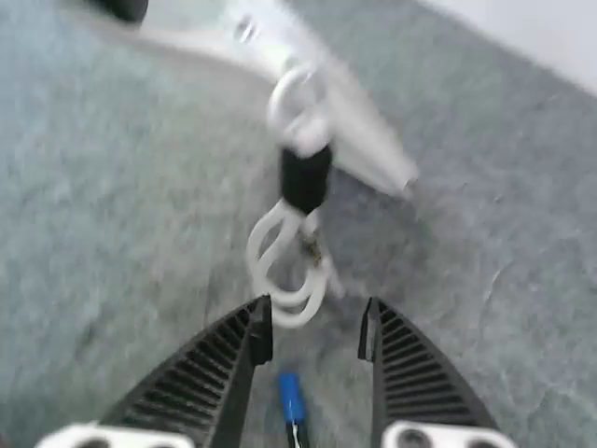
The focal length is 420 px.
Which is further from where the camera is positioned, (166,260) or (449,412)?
(166,260)

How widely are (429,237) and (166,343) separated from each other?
175 mm

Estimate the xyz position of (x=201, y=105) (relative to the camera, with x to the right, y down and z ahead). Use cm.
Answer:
(-7.2, -9.0, 32.9)

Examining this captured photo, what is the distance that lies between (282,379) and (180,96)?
0.226 m

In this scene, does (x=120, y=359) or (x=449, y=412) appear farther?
(x=120, y=359)

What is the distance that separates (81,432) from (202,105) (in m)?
0.290

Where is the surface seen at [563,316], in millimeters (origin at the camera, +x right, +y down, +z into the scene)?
(160, 57, 252)

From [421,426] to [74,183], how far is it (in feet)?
0.925

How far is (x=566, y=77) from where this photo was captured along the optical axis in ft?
1.158

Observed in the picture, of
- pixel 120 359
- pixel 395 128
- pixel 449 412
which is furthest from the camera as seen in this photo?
pixel 395 128

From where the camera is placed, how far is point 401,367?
0.312 ft

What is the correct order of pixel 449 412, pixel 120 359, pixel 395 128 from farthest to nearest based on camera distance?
pixel 395 128 → pixel 120 359 → pixel 449 412

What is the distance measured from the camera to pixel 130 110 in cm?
32.3

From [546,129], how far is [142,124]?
307mm

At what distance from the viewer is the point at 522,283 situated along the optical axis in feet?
0.859

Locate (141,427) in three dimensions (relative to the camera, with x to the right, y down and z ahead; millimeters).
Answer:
(-27, 37, 76)

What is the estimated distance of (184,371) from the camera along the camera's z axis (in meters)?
0.093

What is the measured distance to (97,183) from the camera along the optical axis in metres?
0.291

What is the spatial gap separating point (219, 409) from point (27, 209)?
0.836 feet

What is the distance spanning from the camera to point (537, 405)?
0.746ft

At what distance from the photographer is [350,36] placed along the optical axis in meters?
0.375

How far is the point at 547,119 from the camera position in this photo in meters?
0.332

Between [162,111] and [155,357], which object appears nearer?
[155,357]
